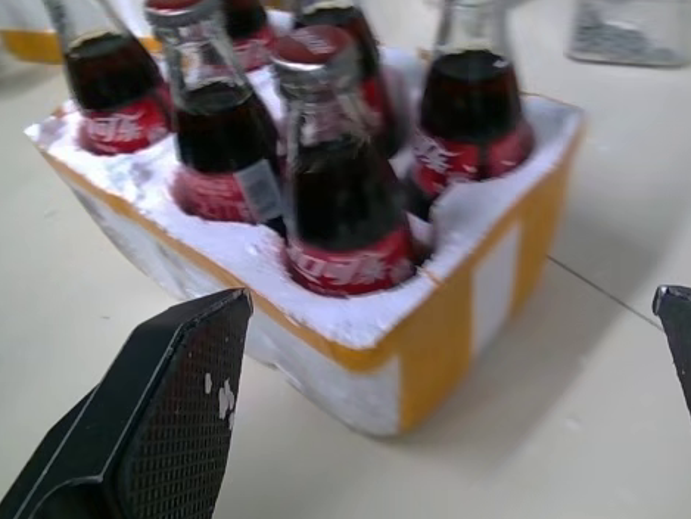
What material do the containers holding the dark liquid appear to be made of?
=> Clear glass
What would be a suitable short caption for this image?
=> Cola bottles in a taped white container
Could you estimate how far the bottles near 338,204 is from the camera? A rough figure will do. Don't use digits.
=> twenty-one centimetres
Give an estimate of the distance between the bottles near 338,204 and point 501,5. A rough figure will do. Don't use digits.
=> ten centimetres
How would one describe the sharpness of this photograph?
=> Somewhat blurry
